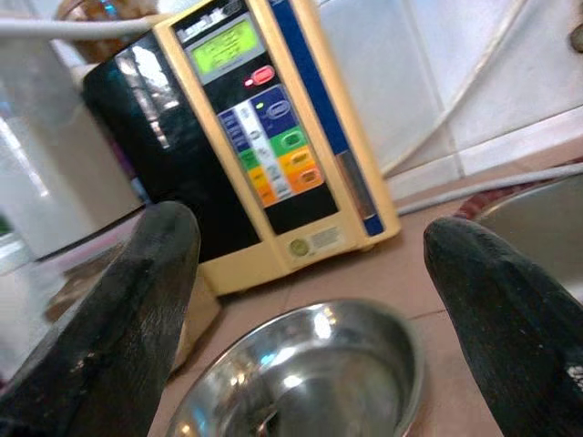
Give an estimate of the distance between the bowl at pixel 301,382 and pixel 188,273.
~0.205 m

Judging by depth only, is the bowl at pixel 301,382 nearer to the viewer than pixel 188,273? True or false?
false

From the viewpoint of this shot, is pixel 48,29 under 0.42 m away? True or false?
true

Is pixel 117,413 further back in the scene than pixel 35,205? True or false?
false

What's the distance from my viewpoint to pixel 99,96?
~0.363 m

